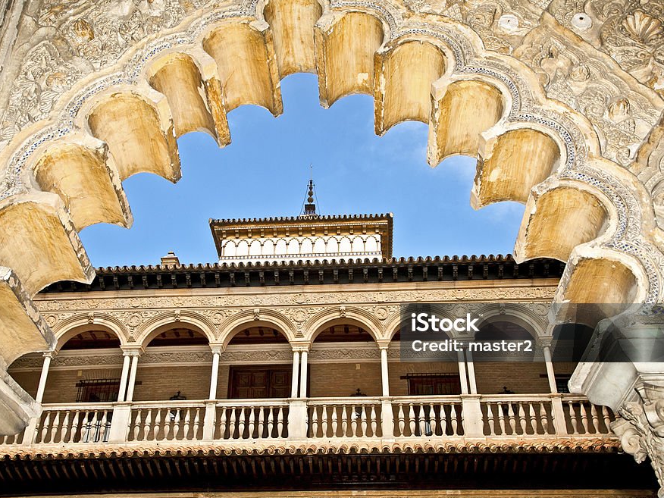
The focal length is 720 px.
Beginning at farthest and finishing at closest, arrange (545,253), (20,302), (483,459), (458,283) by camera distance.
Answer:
(458,283) → (483,459) → (545,253) → (20,302)

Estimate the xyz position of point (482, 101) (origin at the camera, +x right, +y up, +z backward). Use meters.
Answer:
(0.95, 0.93, -4.55)

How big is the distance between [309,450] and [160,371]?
5135 mm

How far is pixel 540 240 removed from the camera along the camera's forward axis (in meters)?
4.31

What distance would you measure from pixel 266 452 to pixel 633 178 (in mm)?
8523

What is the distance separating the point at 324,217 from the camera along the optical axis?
2079 cm

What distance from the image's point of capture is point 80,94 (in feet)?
14.1

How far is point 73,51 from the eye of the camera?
4.51m

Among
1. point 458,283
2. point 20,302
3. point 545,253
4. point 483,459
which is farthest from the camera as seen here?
point 458,283

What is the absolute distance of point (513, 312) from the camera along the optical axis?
13682 millimetres

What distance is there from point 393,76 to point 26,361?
12.5 m

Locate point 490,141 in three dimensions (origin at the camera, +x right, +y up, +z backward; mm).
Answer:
(932, 632, -4231)

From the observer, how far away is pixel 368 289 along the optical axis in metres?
14.2

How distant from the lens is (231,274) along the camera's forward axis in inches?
562

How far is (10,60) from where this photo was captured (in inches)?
174

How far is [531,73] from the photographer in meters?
4.36

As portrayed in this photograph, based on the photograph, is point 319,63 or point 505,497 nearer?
point 319,63

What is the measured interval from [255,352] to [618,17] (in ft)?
39.1

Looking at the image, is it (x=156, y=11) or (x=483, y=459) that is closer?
(x=156, y=11)

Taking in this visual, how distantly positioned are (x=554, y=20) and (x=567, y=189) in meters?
1.17

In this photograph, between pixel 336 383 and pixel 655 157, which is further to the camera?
pixel 336 383

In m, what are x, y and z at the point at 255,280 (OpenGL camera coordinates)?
(-1.52, -0.62, -14.34)

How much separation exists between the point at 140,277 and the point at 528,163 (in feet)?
36.3
